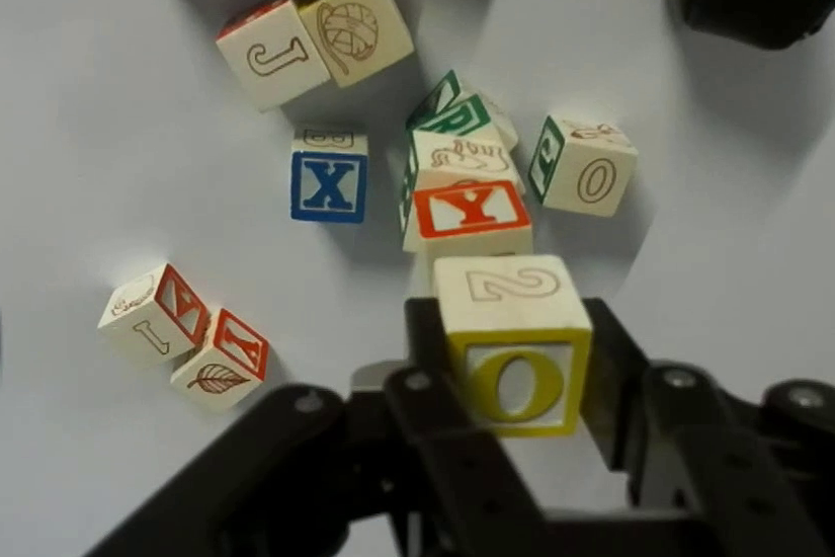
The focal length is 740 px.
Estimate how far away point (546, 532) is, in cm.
8.4
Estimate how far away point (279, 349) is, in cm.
36.0
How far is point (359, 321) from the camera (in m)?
0.352
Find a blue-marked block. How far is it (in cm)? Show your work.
Position in the image: (331, 174)
Opposite edges: (290, 185), (365, 189)
Apparent size = sqrt((365 - 290)^2 + (189 - 185)^2) = 75 px
Physical size: about 2.9 cm
Distance from the camera = focal length * physical size / apparent size = 740 * 2.9 / 75 = 28.6 cm
